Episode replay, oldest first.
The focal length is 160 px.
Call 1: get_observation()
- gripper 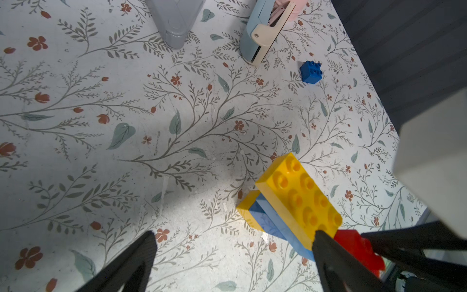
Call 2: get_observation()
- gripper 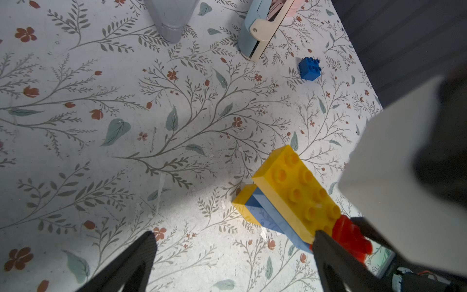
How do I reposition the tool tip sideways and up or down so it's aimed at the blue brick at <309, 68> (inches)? 5.7 inches right / 2.7 inches up
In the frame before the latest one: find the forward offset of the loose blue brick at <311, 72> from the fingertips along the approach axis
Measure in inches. 10.8 inches
